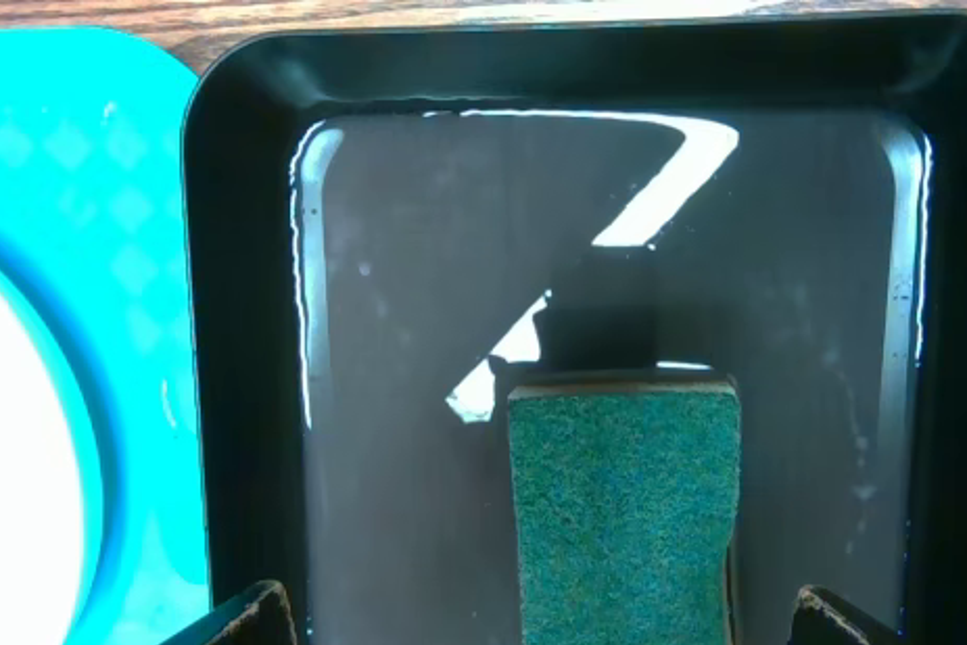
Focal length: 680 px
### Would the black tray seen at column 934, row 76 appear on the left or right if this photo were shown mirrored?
Left.

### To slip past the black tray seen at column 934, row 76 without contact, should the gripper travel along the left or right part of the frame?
Left.

